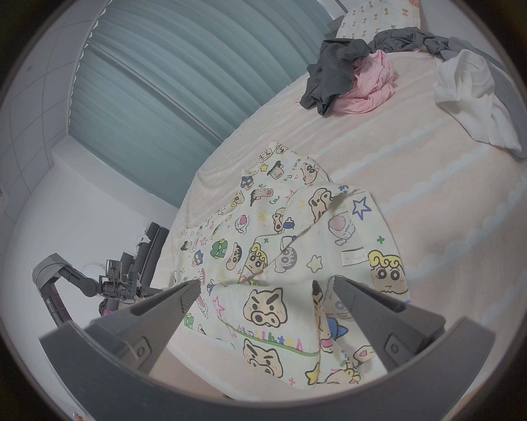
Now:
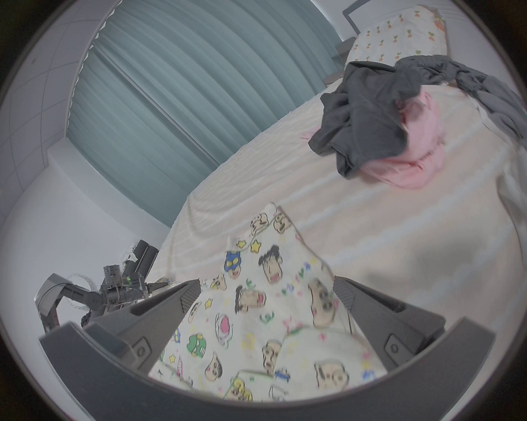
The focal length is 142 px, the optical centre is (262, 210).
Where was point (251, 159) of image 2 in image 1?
[255, 126]
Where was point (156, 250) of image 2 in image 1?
[168, 229]
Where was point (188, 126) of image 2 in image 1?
[192, 107]
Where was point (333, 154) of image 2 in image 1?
[316, 104]
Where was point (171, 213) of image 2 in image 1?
[180, 194]
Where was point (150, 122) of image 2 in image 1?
[154, 107]
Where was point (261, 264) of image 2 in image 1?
[269, 174]
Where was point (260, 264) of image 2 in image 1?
[268, 174]
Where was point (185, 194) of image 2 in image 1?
[192, 173]
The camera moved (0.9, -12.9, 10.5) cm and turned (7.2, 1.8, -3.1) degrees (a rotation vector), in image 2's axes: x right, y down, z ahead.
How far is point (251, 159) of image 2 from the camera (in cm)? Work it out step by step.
In image 1: (255, 126)
Lens distortion: too large to triangulate
Depth: about 68.0 cm
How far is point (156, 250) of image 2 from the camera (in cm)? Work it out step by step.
In image 1: (168, 229)
Lens distortion: too large to triangulate
Depth: about 190.3 cm
